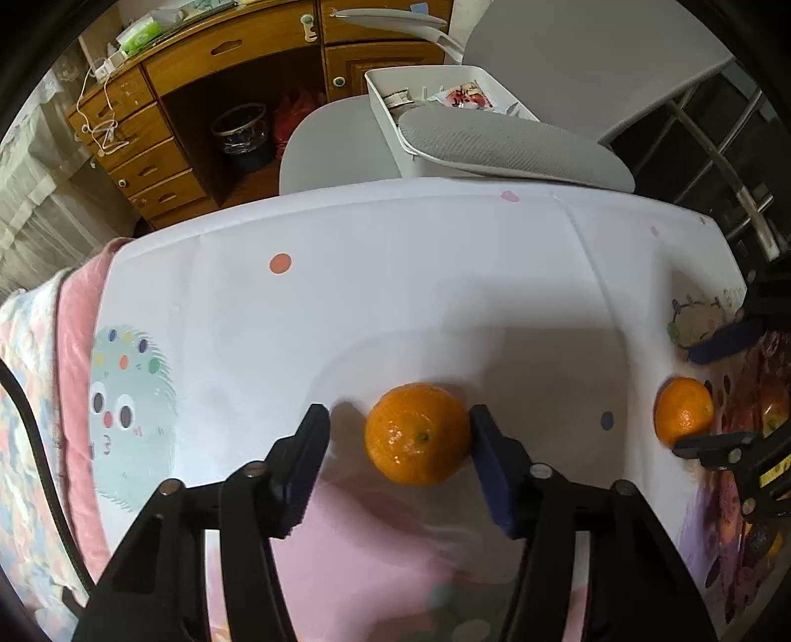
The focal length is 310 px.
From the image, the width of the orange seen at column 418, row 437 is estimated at 0.038 m.
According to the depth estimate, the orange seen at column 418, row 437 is 0.097 m from the camera.
